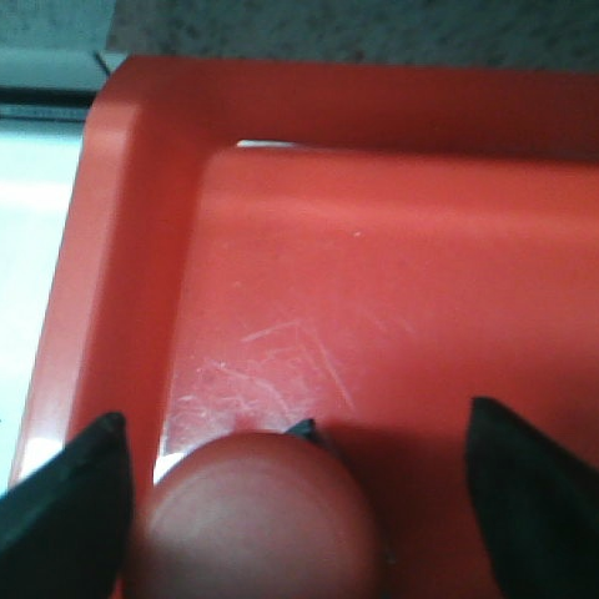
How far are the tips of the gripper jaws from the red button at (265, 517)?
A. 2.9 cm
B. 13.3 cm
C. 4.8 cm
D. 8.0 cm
A. 2.9 cm
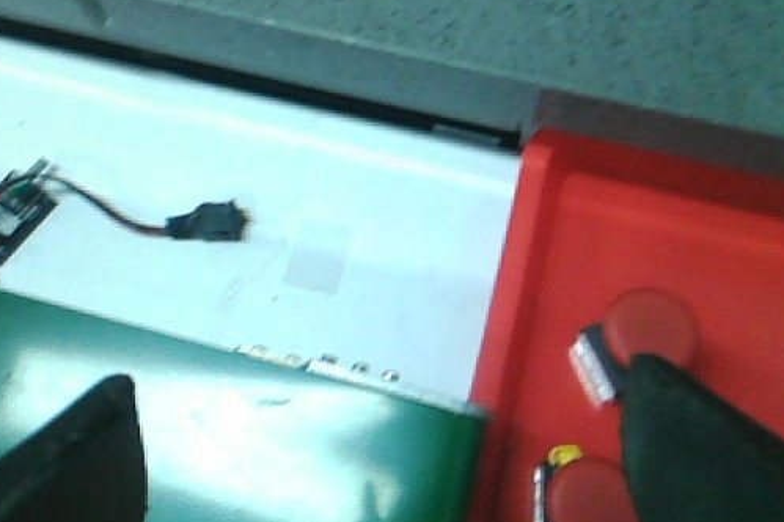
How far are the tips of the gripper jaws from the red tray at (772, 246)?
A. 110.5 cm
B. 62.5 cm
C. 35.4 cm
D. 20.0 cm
C. 35.4 cm
